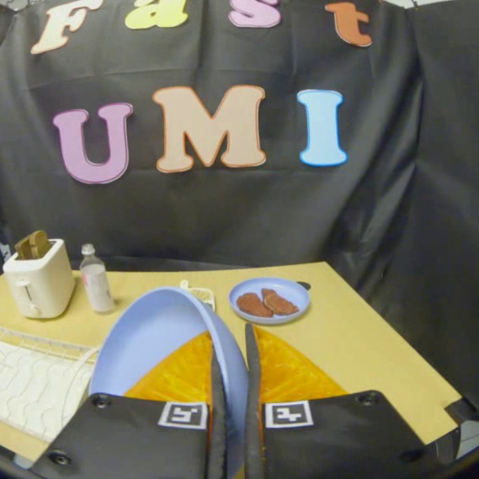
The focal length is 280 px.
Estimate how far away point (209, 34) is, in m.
0.762
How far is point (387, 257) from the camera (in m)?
1.002
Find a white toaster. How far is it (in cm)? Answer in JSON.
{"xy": [39, 278], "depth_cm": 49.8}
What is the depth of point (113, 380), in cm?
18.3
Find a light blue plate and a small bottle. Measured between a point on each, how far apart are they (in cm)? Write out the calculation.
Light blue plate: pixel (290, 290), depth ≈ 67.8 cm
Small bottle: pixel (92, 267), depth ≈ 55.3 cm
Difference across the image ≈ 47.0 cm
Depth difference = 67.8 - 55.3 = 12.5 cm
Distance = √(difference across the image² + depth difference²) = √(47.0² + 12.5²) = 48.6 cm
